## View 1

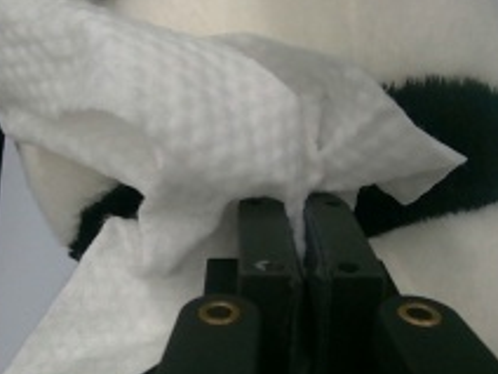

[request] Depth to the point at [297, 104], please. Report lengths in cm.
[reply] Roughly 9.8 cm from the viewpoint.
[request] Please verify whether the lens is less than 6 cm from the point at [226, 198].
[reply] no
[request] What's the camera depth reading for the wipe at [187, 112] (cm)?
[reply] Its depth is about 9.0 cm.
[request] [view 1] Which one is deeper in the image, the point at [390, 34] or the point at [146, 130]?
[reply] That's the point at [390, 34].
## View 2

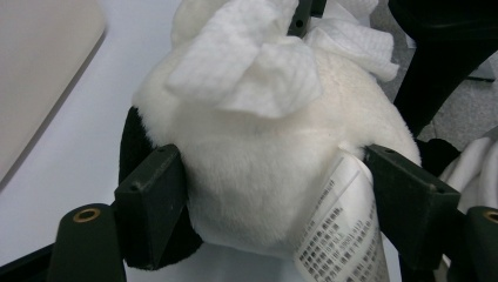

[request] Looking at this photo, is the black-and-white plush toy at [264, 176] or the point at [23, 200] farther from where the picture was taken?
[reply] Looks like the point at [23, 200].
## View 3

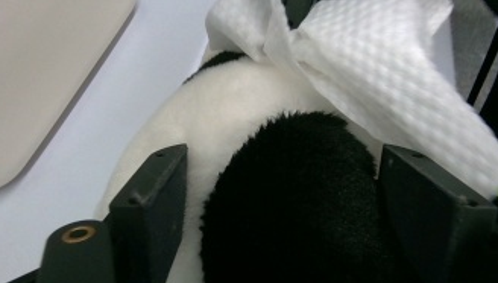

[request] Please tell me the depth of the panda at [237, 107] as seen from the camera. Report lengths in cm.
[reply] Looks like 12.4 cm.
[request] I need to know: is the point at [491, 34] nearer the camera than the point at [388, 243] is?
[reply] no
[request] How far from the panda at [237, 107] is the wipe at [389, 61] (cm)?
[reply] Estimated: 5.4 cm.
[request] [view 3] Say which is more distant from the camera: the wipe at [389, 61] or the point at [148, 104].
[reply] Probably the point at [148, 104].
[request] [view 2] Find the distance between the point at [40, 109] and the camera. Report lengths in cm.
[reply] The camera is 22.8 cm from the point at [40, 109].
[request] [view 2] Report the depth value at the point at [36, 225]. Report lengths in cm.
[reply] The camera is 19.8 cm from the point at [36, 225].
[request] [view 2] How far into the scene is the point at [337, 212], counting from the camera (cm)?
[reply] The camera is 7.4 cm from the point at [337, 212].
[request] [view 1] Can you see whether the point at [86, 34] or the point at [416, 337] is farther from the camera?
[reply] The point at [86, 34], by depth.
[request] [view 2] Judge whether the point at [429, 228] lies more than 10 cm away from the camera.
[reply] no
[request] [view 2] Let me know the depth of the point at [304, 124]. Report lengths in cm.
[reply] Roughly 10.1 cm from the viewpoint.
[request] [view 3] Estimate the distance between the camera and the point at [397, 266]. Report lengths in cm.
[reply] Looks like 8.8 cm.
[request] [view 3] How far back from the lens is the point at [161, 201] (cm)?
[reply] The point at [161, 201] sits about 7.6 cm away.
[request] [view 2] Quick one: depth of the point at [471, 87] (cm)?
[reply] The depth is 109.6 cm.
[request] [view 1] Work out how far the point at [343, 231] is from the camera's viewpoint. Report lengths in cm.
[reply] It's roughly 8.8 cm from the lens.
